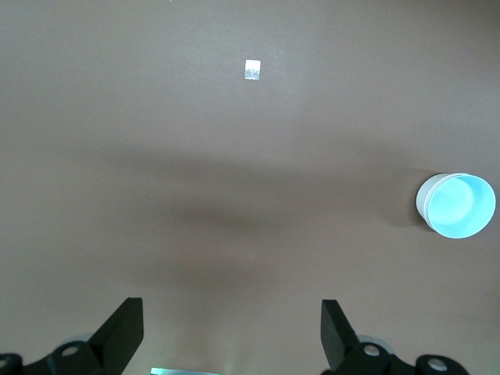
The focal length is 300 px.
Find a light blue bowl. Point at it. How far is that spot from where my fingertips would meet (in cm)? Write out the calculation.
Where the fingertips would meet: pixel (233, 305), depth ≈ 16.4 cm
Light blue bowl: pixel (461, 205), depth ≈ 59.1 cm
Ahead = object depth − fingertip depth = 59.1 − 16.4 = 42.7 cm
Right of the fingertips ≈ 42.2 cm
Down from the fingertips ≈ -3.4 cm
Straight-line distance = √(ahead² + right² + down²) = √(42.7² + 42.2² + (-3.4)²) = 60.1 cm
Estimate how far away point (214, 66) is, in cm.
50.0
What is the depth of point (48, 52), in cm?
47.4
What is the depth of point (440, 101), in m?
0.55
